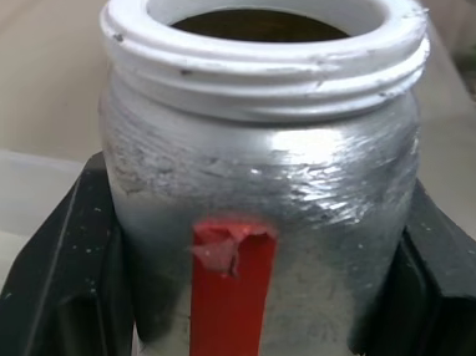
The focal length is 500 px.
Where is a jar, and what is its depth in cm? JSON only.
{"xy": [288, 138], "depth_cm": 5.5}
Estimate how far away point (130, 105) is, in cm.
6.0
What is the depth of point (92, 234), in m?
0.067
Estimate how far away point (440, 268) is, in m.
0.062
